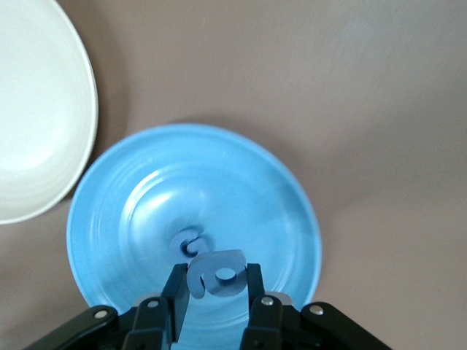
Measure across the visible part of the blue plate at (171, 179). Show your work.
Physical size ≈ 18.8 cm
Opposite edges: (68, 220), (314, 214)
Size in pixels = √((314 − 68)² + (220 − 214)²) = 246 px
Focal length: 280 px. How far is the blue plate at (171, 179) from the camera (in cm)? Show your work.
Distance = focal length × physical size ÷ size in pixels = 280 × 18.8 ÷ 246 = 21.4 cm
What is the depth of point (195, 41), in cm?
21.1
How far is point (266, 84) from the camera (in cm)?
21.3
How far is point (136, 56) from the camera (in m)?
0.218
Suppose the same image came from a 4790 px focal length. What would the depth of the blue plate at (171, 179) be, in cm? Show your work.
Distance = focal length × physical size ÷ size in pixels = 4790 × 18.8 ÷ 246 = 366.1 cm
